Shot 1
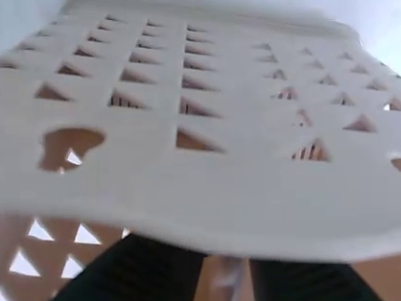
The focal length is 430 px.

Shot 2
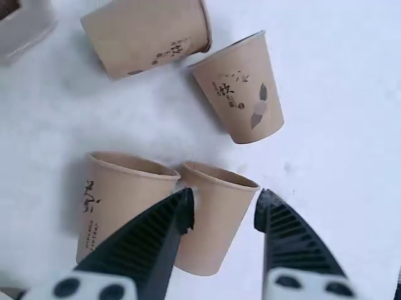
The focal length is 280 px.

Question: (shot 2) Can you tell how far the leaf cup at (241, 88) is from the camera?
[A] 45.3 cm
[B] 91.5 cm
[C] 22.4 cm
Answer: [C] 22.4 cm

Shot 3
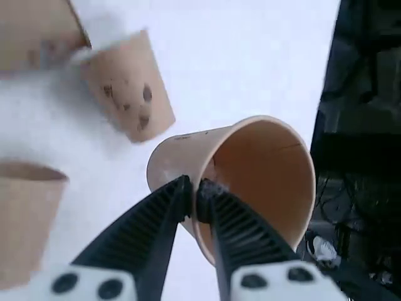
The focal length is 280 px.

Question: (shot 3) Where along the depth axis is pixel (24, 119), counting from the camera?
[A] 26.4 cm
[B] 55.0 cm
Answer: [A] 26.4 cm

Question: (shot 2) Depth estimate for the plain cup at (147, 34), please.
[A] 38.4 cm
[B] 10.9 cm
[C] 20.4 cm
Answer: [C] 20.4 cm

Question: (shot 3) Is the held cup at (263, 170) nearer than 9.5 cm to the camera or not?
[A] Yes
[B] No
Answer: [B] No

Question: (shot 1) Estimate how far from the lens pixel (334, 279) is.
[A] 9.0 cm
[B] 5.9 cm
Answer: [A] 9.0 cm

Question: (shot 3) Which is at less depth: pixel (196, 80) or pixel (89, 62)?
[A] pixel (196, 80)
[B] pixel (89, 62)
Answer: [B] pixel (89, 62)

